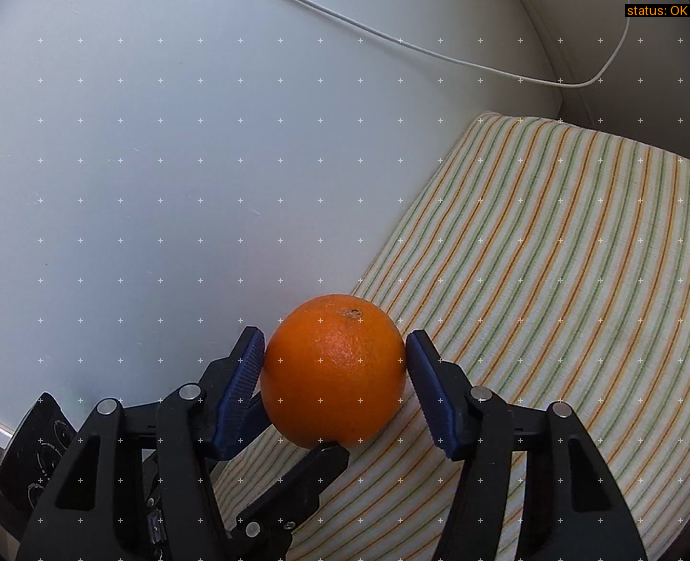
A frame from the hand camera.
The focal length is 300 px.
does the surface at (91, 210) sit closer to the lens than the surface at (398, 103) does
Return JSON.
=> {"estimate": true}
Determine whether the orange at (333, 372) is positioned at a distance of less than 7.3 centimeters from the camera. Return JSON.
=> {"estimate": false}
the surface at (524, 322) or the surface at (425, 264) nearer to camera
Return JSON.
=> {"estimate": "surface at (524, 322)"}
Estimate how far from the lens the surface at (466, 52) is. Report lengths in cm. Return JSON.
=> {"estimate_cm": 15.1}
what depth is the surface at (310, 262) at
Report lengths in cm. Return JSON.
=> {"estimate_cm": 17.3}
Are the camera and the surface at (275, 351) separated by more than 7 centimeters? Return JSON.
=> {"estimate": true}
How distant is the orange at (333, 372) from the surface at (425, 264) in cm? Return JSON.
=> {"estimate_cm": 7.1}
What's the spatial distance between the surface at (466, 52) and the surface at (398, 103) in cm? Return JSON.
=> {"estimate_cm": 8.1}
